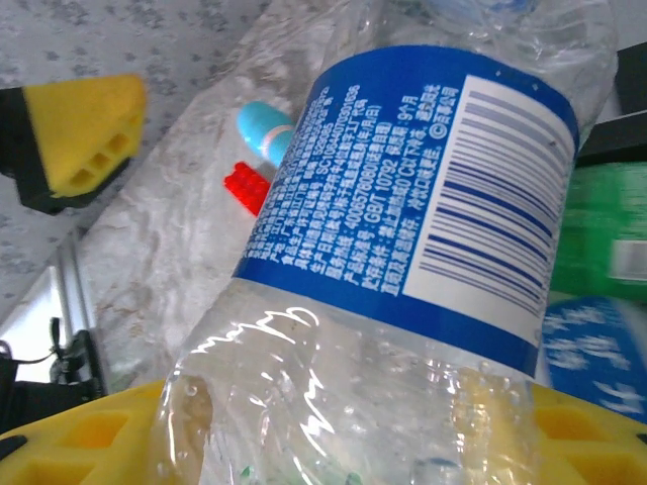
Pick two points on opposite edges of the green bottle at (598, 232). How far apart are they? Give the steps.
True span ≈ 5.4 cm
Opposite edges: (598, 166), (598, 294)
Span in the image = 294 - 166 = 128 px
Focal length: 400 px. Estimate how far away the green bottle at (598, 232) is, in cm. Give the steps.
Depth = focal length * true span / span in the image = 400 * 5.4 / 128 = 16.9 cm
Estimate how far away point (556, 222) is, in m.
0.083
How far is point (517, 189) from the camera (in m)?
0.075
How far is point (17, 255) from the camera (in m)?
0.571
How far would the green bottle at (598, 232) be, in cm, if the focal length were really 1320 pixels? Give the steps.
Depth = focal length * true span / span in the image = 1320 * 5.4 / 128 = 55.7 cm
